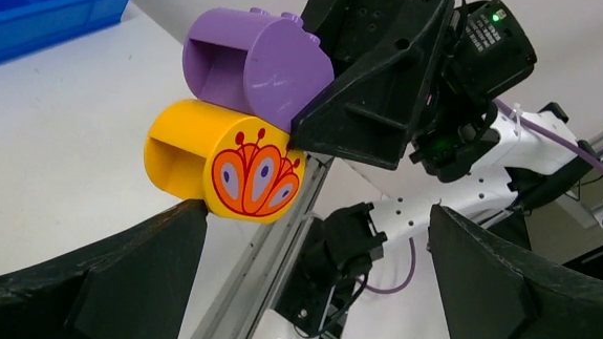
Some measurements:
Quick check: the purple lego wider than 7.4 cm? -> no
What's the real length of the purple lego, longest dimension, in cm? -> 5.9
